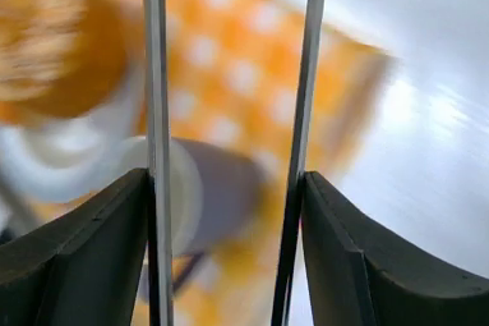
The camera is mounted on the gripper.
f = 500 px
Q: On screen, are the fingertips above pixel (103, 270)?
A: Yes
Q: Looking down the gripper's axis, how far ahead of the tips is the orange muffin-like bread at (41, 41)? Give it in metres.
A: 0.209 m
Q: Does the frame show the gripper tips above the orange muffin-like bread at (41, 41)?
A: No
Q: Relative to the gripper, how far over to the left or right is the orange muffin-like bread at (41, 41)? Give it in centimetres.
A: Left: 15.1 cm
